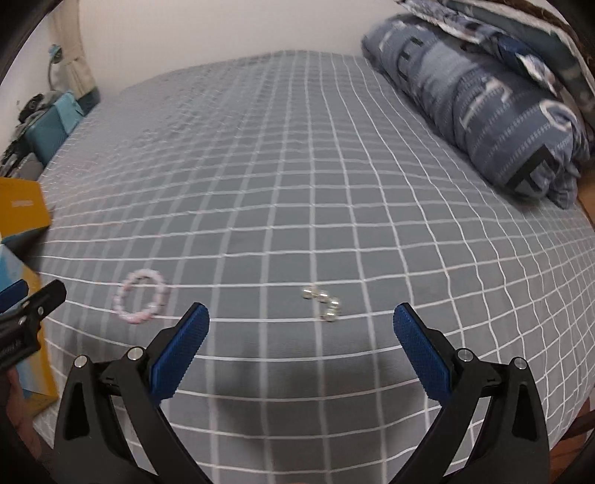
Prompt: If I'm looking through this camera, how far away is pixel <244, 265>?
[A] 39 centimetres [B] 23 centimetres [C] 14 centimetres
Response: B

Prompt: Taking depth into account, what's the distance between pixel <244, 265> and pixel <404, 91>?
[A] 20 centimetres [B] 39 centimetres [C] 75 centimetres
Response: C

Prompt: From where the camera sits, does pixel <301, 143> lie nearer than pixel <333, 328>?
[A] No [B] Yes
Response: A

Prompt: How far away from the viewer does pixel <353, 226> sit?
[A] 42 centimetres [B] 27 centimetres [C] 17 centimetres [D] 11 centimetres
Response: B

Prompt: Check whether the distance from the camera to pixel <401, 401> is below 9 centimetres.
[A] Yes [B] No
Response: B

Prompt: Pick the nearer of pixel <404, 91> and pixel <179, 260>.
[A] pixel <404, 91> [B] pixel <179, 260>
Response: B

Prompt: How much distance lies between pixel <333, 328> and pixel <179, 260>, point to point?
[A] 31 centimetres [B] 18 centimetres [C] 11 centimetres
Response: B

